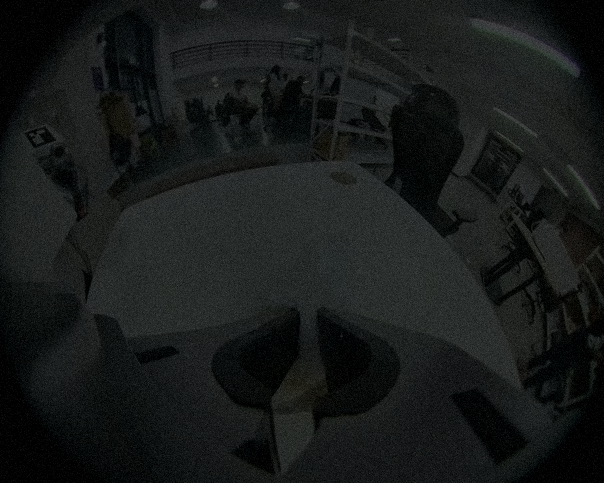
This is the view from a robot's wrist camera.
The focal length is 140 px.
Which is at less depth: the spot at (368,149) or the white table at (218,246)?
the white table at (218,246)
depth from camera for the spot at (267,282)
13.7 cm
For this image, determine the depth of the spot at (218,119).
259.5 cm
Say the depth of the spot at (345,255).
16.5 cm
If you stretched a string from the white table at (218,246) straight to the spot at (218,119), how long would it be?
447.1 cm
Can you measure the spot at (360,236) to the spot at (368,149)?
320.0 cm
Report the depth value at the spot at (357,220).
20.6 cm
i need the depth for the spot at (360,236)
18.5 cm
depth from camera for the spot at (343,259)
16.0 cm
